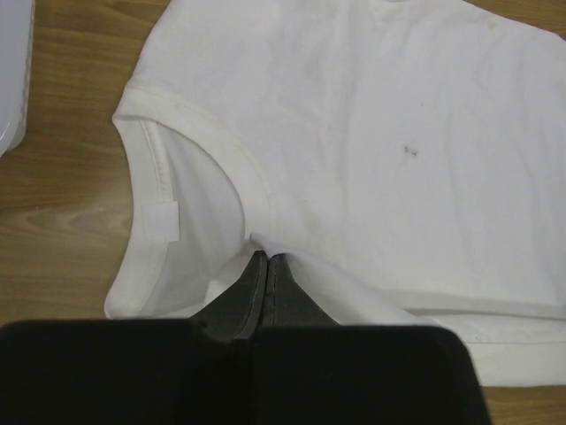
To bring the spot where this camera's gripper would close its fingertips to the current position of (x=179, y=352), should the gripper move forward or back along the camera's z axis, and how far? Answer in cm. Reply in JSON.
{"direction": "back", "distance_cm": 11.4}

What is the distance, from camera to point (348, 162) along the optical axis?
1.018 feet

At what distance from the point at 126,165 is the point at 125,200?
27mm

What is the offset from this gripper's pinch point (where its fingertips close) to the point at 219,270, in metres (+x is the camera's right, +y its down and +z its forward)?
(-0.045, 0.023, 0.123)

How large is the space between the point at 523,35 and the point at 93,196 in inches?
18.04

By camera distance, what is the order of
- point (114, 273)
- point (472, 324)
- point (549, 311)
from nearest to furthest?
1. point (114, 273)
2. point (472, 324)
3. point (549, 311)

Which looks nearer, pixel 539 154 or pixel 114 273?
pixel 114 273

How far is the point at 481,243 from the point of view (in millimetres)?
346

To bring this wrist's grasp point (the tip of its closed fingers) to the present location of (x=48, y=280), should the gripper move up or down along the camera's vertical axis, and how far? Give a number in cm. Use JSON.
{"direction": "down", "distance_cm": 2.7}

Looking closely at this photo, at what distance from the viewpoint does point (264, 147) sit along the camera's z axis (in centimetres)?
29.1

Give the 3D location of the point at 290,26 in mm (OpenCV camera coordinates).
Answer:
(5, -167, 302)

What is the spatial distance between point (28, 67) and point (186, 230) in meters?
0.154

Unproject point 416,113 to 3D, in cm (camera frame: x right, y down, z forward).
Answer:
(12.7, -9.9, 33.2)

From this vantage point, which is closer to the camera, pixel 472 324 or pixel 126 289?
pixel 126 289

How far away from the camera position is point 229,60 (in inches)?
11.26

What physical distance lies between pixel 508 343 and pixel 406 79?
0.277 metres

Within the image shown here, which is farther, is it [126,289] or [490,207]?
[490,207]

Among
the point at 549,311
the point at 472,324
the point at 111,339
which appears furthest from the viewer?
the point at 549,311

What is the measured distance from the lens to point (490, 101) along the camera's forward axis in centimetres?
35.9

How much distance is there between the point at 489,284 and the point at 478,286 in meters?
0.015

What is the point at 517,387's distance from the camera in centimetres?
35.5

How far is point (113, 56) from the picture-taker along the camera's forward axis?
26.3 centimetres

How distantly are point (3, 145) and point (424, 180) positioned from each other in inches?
12.76

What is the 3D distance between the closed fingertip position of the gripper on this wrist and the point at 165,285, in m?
0.149

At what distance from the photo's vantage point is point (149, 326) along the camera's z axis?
0.034m

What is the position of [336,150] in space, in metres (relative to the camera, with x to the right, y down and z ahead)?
(0.045, -0.058, 0.308)

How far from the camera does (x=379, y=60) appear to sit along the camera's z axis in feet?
1.065
